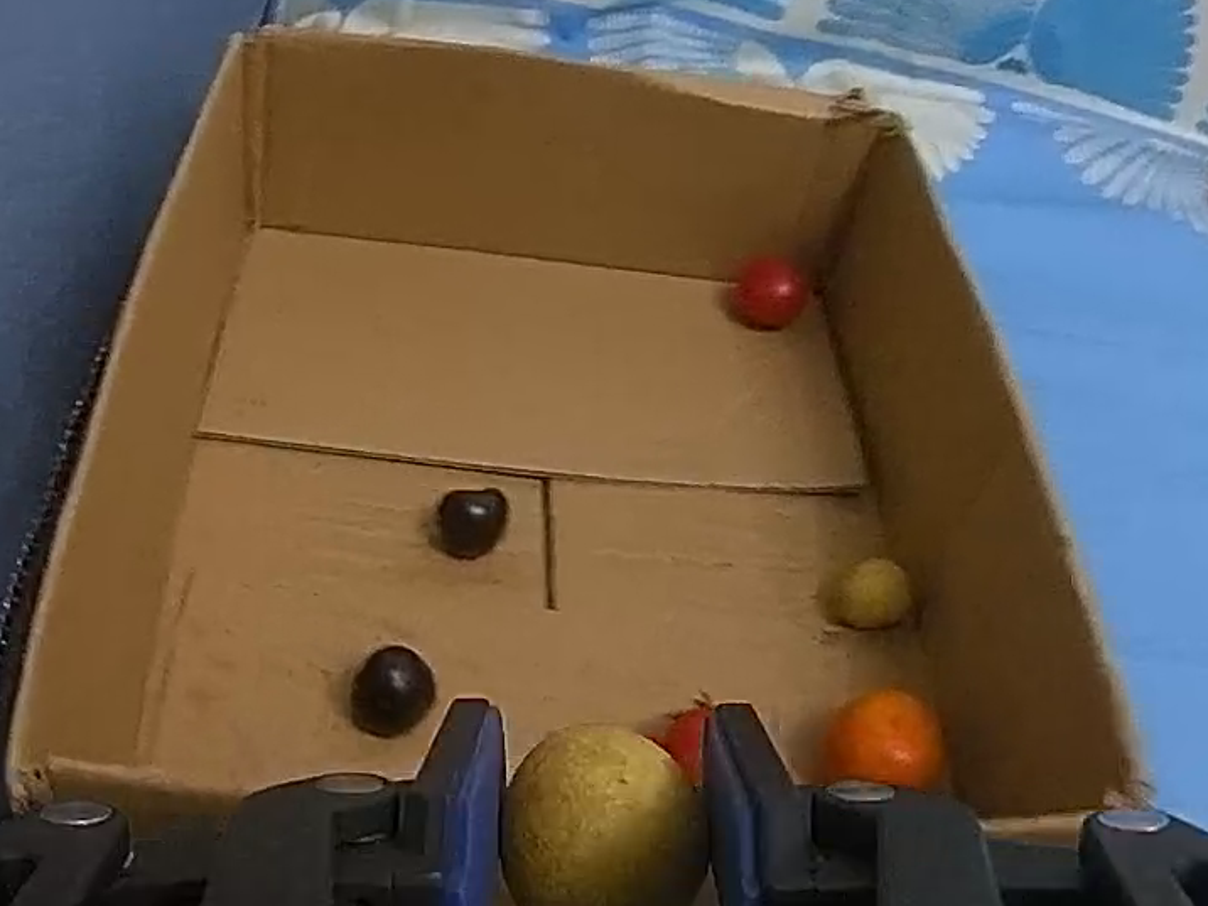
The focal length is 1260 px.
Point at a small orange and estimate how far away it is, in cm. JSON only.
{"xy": [881, 738], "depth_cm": 38.2}
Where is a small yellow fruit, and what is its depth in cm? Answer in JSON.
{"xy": [868, 594], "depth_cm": 44.4}
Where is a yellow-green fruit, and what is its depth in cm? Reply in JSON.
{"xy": [603, 861], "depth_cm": 12.3}
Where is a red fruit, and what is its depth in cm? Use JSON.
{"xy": [770, 291], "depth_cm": 55.5}
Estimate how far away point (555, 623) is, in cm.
43.7
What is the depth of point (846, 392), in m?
0.544
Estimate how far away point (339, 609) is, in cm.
42.3
